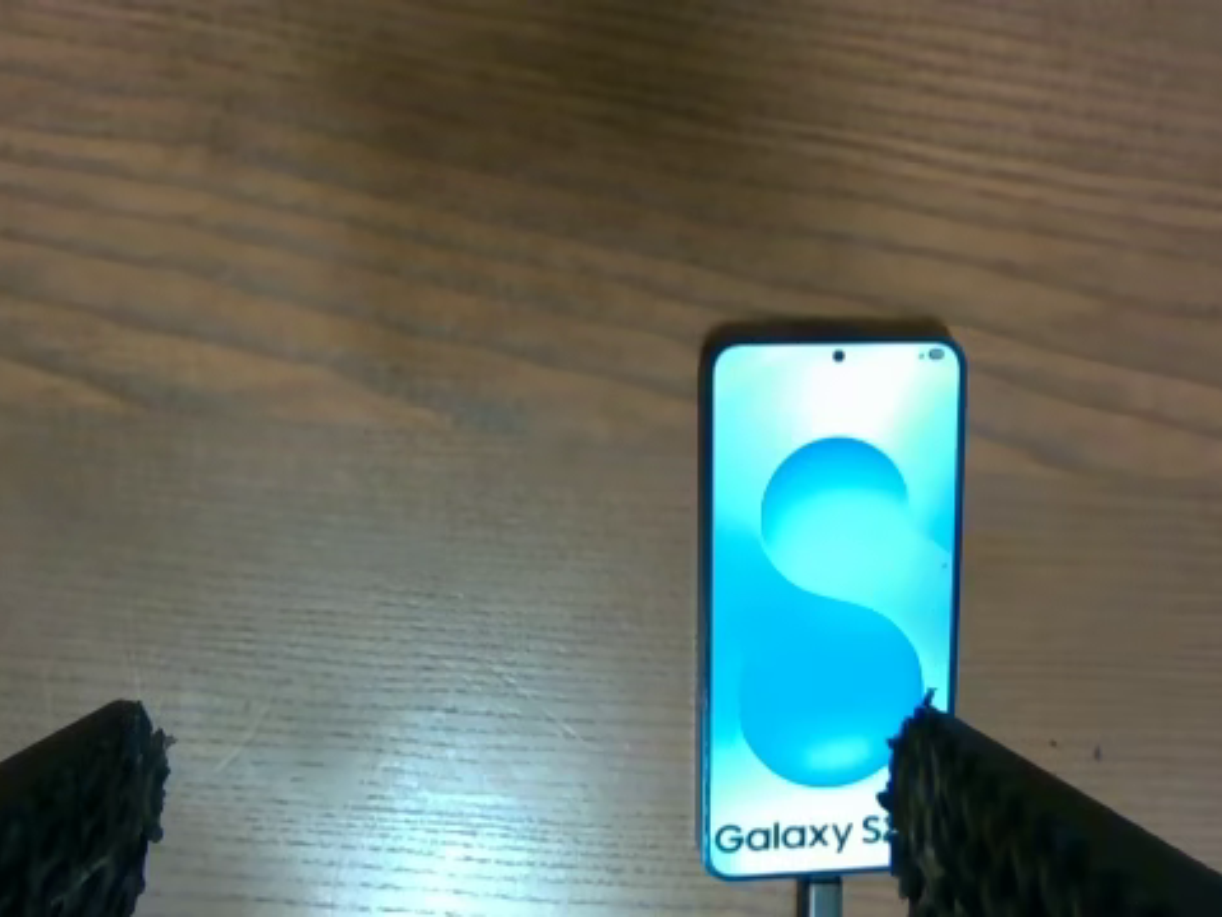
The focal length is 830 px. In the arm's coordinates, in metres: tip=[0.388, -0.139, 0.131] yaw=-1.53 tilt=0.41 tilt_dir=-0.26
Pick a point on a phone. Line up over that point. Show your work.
Phone: at (831, 599)
Spot straight below the gripper: (465, 550)
Gap right in the picture ≈ 0.103 m
Gap up in the picture ≈ -0.014 m
Picture right, in the arm's axes = (cos(yaw), sin(yaw)) = (cos(-1.53), sin(-1.53)) = (0.041, -0.999)
Picture up, in the arm's axes = (-sin(yaw), cos(yaw)) = (0.999, 0.041)
Move = gap right × picture right + gap up × picture up = 0.103 × (0.041, -0.999) + (-0.014) × (0.999, 0.041) = (-0.010, -0.103) m
Goal = tip + move = (0.388, -0.139) + (-0.010, -0.103) = (0.378, -0.242) m
Distance to move = √((-0.010)² + (-0.103)²) = 0.103 m
Lined up already (within 0.02 m)? 0.103 ≥ 0.02, so no
